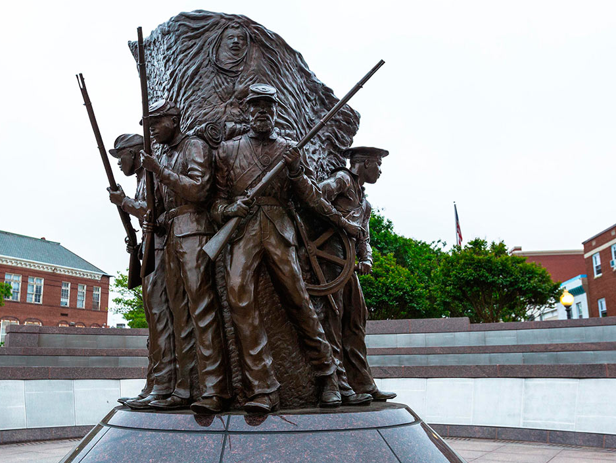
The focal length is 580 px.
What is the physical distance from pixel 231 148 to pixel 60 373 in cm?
804

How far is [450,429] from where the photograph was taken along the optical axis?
1194 cm

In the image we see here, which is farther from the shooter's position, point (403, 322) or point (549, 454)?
point (403, 322)

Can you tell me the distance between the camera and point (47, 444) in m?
10.1

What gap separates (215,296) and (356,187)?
2200 mm

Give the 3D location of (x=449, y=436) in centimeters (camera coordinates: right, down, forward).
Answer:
(287, 420, 1193)

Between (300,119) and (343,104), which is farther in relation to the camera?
(300,119)

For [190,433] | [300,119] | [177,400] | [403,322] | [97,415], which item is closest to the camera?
[190,433]

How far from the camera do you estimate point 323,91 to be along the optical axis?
7.41 meters

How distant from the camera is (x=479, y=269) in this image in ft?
112

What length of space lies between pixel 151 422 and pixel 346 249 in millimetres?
2649

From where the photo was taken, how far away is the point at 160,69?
6976 mm

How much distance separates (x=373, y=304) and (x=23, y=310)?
32.7m

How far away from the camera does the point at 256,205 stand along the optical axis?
5.39 m

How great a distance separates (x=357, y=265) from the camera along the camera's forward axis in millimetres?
6448

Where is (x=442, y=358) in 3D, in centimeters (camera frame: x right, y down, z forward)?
(356, 340, 1570)

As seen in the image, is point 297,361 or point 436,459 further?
point 297,361

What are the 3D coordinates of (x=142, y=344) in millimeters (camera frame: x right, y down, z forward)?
(-5227, 3568, 17859)

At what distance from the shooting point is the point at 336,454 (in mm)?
4153

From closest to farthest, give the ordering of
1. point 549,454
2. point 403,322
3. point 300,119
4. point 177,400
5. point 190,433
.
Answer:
point 190,433 < point 177,400 < point 300,119 < point 549,454 < point 403,322

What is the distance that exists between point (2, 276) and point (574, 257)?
54044 mm

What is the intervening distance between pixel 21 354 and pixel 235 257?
1092 centimetres

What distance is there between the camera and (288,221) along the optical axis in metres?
5.52
